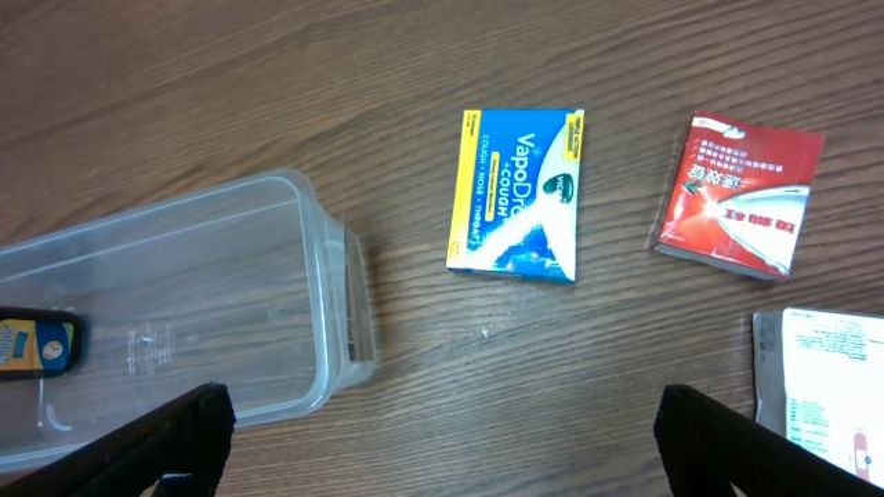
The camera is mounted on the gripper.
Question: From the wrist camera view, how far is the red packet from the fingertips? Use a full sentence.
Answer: The distance from the fingertips to the red packet is 9.8 in.

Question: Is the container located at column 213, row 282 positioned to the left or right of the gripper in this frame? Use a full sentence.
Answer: Relative to my fingers, the container is on my left.

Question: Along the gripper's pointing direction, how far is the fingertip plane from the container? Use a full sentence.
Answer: Along the gripper's pointing direction, the container lies ahead of the fingertips by 9.5 in.

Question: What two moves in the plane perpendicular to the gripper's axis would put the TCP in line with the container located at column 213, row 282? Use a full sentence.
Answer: In the end effector's frame, pointing the fingers straight at the container located at column 213, row 282 calls for a shift of 7.2 in to the left and 4.1 in down.

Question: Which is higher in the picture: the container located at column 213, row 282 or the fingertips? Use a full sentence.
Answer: The container located at column 213, row 282 is higher in the picture.

